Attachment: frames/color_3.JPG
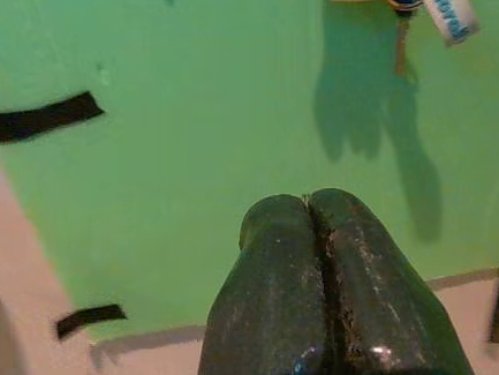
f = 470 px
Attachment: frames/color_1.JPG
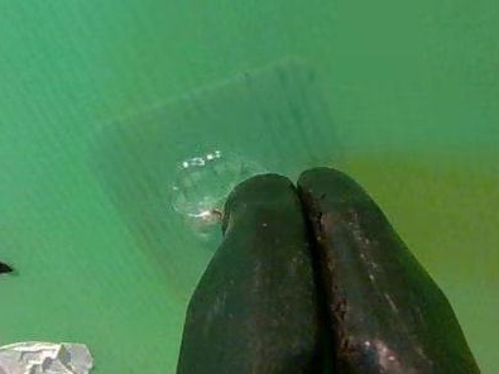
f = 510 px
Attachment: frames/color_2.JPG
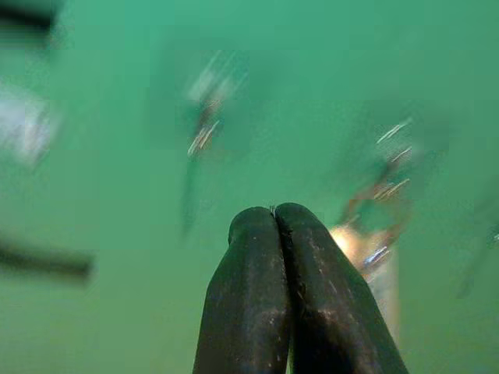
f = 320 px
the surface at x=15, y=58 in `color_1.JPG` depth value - 106 millimeters
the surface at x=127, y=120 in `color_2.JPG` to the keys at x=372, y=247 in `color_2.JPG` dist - 139 millimeters
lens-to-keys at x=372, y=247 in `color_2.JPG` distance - 166 millimeters
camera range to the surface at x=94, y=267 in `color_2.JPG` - 176 millimeters
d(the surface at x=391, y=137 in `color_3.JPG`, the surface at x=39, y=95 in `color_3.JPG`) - 179 millimeters
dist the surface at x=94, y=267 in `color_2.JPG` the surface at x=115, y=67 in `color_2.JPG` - 110 millimeters
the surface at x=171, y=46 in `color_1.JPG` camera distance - 101 millimeters
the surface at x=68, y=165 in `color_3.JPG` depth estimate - 251 millimeters
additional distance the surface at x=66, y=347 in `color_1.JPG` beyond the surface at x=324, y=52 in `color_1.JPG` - 68 millimeters
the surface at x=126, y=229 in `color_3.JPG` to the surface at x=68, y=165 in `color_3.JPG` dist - 52 millimeters
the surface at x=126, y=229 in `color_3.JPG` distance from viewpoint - 279 millimeters
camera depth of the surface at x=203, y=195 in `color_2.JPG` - 159 millimeters
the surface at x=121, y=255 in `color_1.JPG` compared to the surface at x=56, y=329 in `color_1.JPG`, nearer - the surface at x=121, y=255 in `color_1.JPG`
